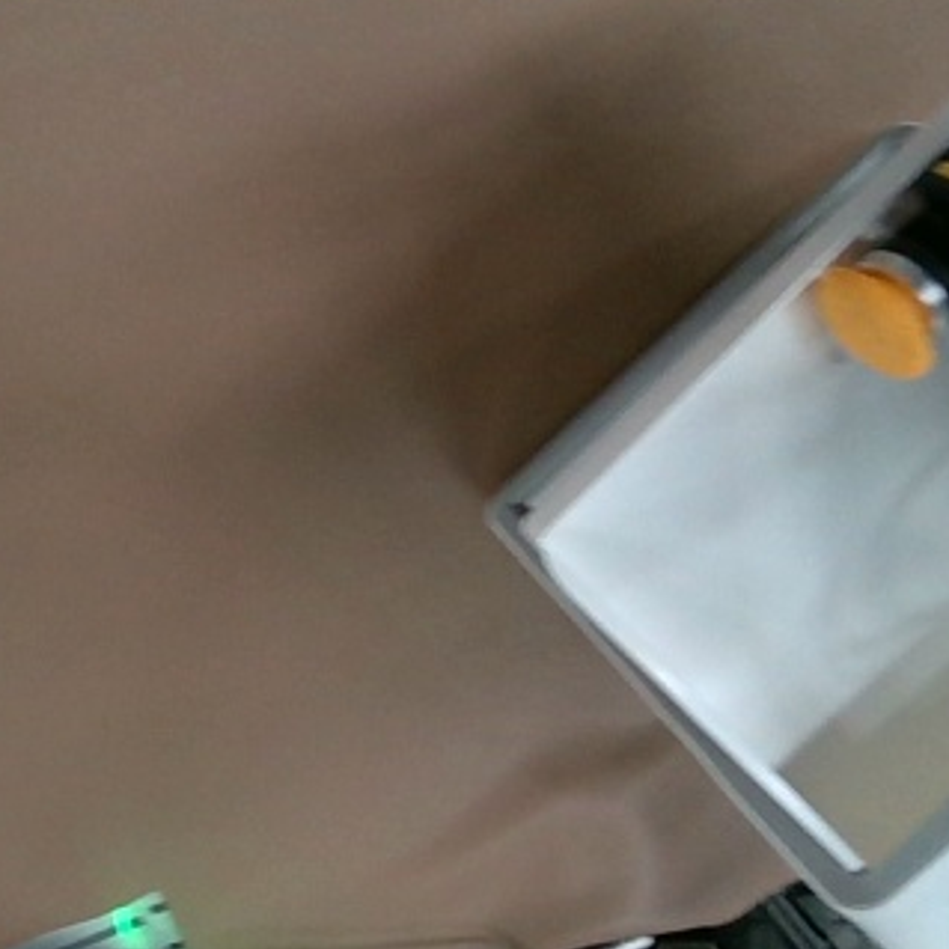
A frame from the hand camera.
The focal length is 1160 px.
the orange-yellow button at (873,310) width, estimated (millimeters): 49
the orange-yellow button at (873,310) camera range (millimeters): 390
